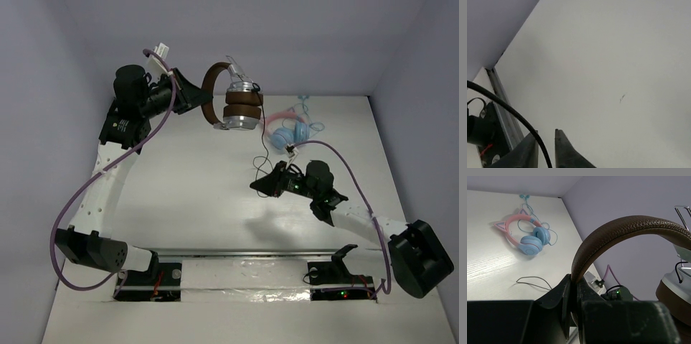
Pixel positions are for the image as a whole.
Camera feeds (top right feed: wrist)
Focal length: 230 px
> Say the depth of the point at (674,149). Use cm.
25.4 cm
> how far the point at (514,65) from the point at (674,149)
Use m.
0.449 m
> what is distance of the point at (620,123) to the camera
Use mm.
313 mm
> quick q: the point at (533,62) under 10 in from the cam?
No
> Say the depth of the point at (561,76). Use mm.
441 mm
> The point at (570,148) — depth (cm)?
10.6 cm
